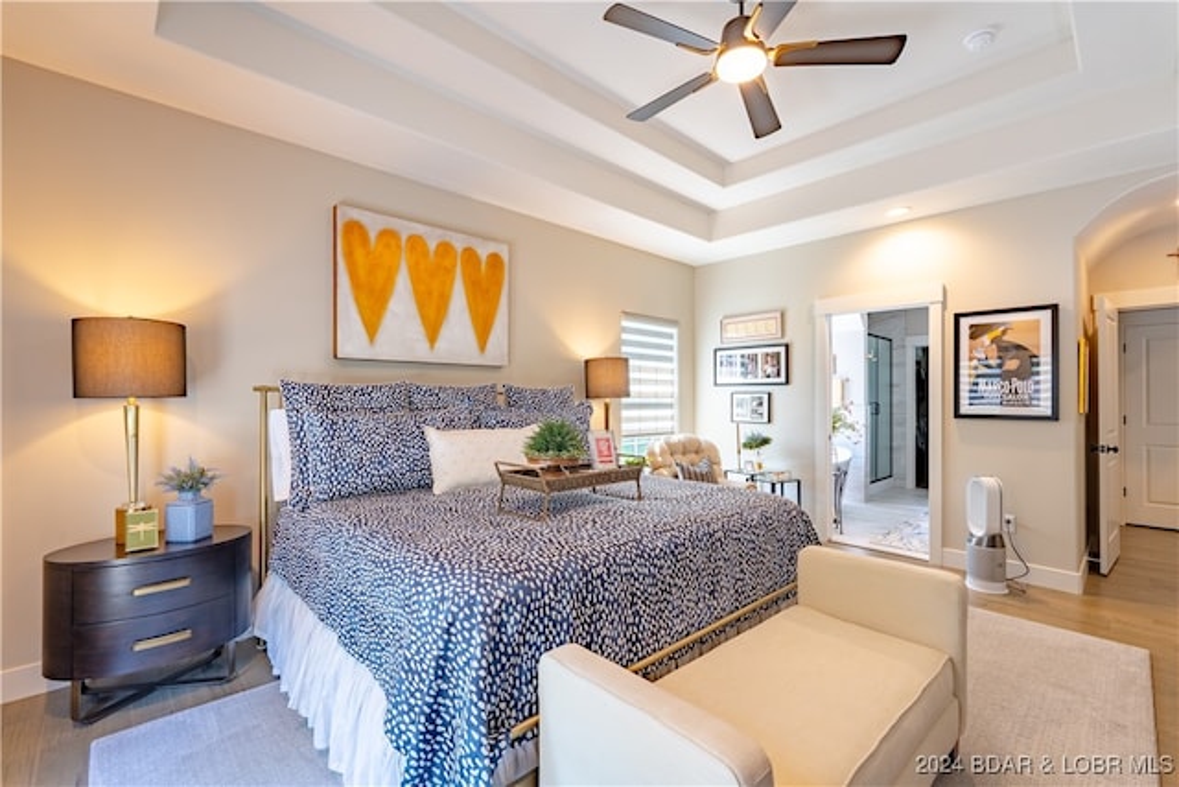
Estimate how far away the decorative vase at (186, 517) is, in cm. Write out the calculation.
Edge pixels: (189, 491), (189, 543)
Actual size ≈ 22.7 cm
Size in the image = 543 - 491 = 52 px
Focal length ≈ 530 px
Distance from the camera = focal length × actual size / size in the image = 530 × 22.7 / 52 = 231.4 cm
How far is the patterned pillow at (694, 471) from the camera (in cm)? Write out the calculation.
Edge pixels: (676, 471), (714, 471)
Actual size ≈ 31.3 cm
Size in the image = 714 - 676 = 38 px
Distance from the camera = focal length × actual size / size in the image = 530 × 31.3 / 38 = 436.6 cm
